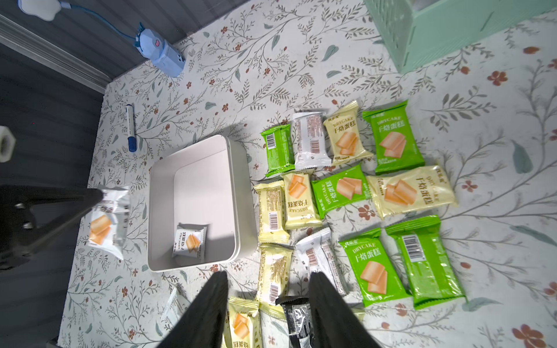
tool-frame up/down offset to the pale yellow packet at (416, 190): 3.5 cm down
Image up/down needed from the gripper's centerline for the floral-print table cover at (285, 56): up
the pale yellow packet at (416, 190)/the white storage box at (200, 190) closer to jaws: the pale yellow packet
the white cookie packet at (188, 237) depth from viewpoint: 35.8 cm
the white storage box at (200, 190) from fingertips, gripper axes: 14.2 cm to the left, 11.9 cm down, 26.8 cm forward
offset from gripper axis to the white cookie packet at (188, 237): 15.1 cm to the left, 17.4 cm down
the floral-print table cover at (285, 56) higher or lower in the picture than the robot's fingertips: higher
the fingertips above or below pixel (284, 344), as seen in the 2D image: above
